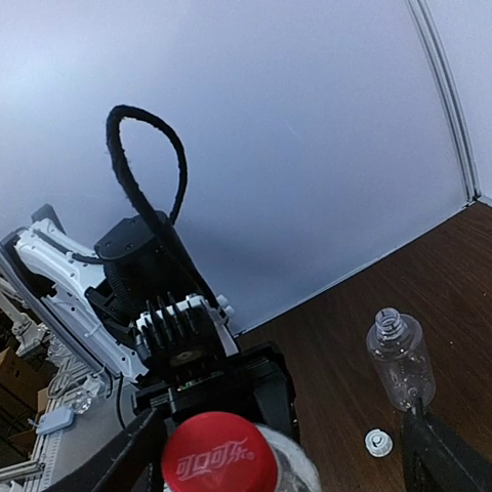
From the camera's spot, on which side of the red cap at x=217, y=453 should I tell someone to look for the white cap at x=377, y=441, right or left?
Right
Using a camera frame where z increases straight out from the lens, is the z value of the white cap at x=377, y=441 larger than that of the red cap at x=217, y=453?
Yes
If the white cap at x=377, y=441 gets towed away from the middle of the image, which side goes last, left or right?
Left
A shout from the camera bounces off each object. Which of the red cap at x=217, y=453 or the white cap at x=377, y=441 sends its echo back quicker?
The red cap
